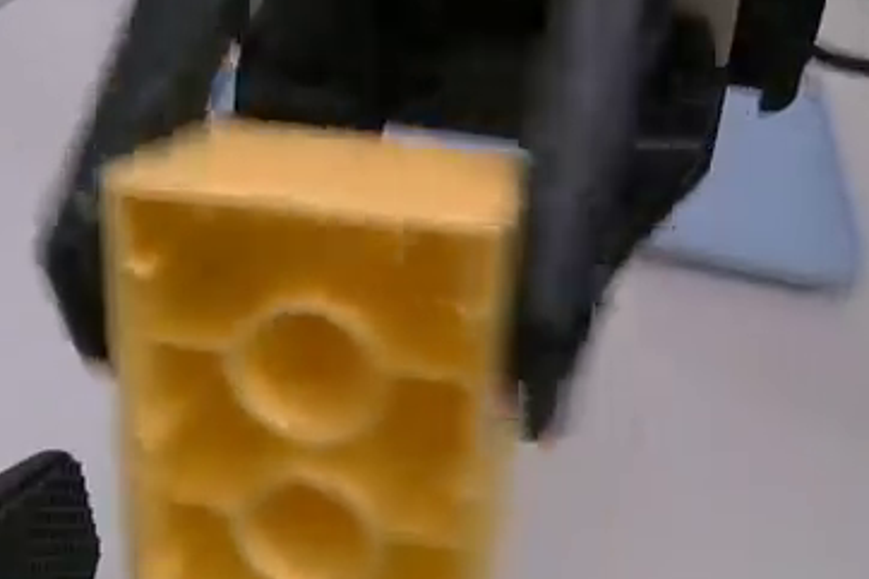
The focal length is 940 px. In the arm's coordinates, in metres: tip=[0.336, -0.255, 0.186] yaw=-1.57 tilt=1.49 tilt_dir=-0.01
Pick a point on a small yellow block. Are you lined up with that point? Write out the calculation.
Small yellow block: pixel (308, 279)
Spot straight below the gripper: (543, 498)
Gap right in the image: about -0.022 m
Gap up in the image: about -0.006 m (measured in the arm's xy plane; from this camera angle, the point appears above the landing spot)
Image right, in the arm's axes = (cos(yaw), sin(yaw)) = (cos(-1.57), sin(-1.57)) = (0.001, -1.000)
Image up, in the arm's axes = (-sin(yaw), cos(yaw)) = (1.000, 0.001)
Move = gap right * image right + gap up * image up = -0.022 * (0.001, -1.000) + (-0.006) * (1.000, 0.001) = (-0.006, 0.022) m
Target = tip + move = (0.336, -0.255) + (-0.006, 0.022) = (0.330, -0.233) m
Distance to move = sqrt((-0.006)^2 + 0.022^2) = 0.023 m
Lined up (within 0.02 m)? 0.023 >= 0.02, so no
